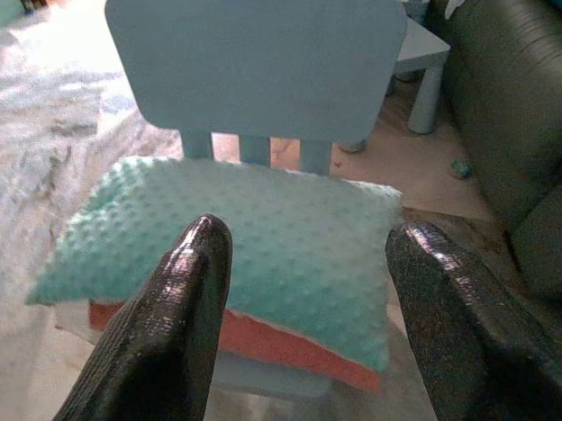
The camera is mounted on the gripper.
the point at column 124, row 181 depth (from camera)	50.1 centimeters.
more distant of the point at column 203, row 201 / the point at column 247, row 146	The point at column 247, row 146.
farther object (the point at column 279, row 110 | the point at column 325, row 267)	The point at column 279, row 110.
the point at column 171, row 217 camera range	43.2 centimeters.
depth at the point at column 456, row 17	106.8 centimeters.
